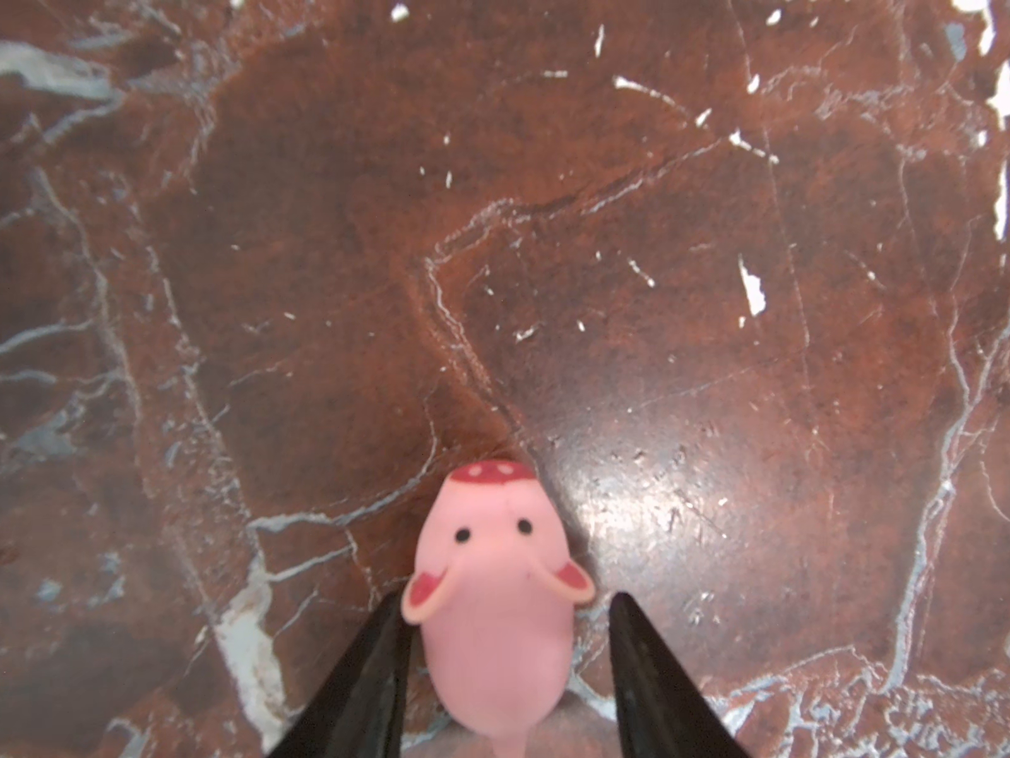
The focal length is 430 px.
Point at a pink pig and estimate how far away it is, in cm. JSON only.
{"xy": [493, 590], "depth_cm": 7.5}
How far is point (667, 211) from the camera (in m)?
0.10
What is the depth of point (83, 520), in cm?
8.7
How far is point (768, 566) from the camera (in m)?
0.11
